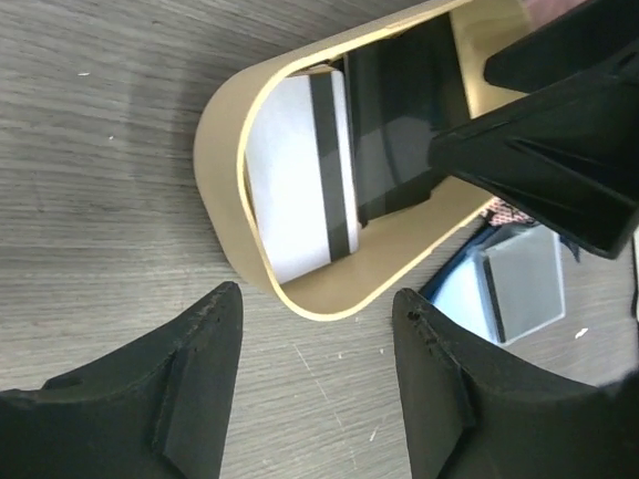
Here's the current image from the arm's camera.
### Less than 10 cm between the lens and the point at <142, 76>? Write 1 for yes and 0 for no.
0

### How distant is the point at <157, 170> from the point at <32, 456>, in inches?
5.7 in

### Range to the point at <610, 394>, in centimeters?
4.0 cm

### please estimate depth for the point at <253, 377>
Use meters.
0.228 m

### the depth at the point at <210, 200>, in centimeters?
17.7 cm

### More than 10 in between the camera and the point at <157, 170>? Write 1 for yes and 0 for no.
0

